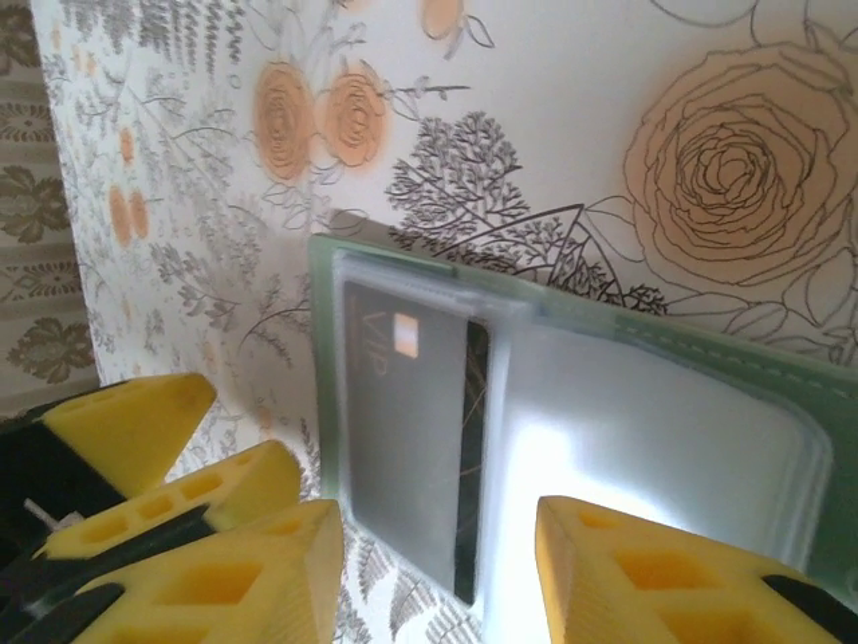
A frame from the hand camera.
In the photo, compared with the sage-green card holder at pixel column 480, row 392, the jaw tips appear lower.
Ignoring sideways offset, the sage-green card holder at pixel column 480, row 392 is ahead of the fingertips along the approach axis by 3.1 cm.
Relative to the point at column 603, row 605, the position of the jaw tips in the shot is higher.
